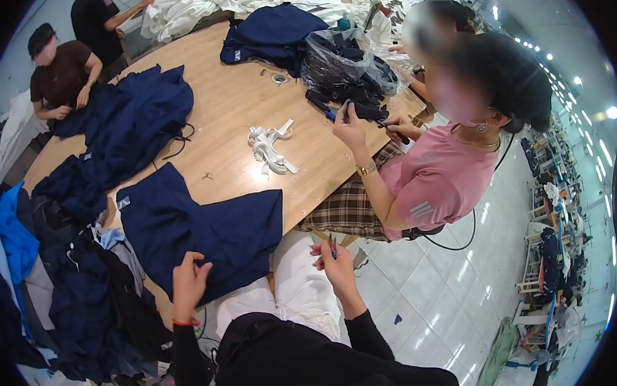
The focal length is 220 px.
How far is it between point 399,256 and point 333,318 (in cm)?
118.9

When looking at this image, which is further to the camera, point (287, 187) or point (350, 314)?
point (287, 187)

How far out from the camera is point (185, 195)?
0.576 meters

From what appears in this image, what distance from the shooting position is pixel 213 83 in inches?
30.06

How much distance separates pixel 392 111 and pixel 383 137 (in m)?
0.189

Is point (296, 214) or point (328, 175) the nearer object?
point (296, 214)

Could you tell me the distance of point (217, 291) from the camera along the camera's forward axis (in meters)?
0.495

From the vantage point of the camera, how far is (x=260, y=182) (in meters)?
0.649

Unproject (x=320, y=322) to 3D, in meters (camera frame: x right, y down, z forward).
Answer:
(0.037, 0.357, 0.519)

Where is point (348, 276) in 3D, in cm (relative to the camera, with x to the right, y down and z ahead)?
(9.0, 18.6, 45.4)

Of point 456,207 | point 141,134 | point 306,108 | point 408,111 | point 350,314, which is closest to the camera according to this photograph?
point 456,207

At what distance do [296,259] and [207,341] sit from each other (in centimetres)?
106.1

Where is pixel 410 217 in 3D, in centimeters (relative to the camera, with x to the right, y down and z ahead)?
(23.4, 5.4, 45.3)

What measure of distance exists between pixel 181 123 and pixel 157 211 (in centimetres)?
31.0

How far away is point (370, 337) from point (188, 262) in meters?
0.454

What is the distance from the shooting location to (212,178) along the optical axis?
0.623m

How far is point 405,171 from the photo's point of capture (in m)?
0.513

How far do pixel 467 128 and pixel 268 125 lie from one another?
0.617 meters

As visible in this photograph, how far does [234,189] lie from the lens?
0.631 metres

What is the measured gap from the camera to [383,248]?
5.081 feet

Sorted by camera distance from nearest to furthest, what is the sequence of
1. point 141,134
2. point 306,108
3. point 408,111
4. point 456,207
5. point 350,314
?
point 456,207, point 350,314, point 141,134, point 306,108, point 408,111

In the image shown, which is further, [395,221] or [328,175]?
[328,175]

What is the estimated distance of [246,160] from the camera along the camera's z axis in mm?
664
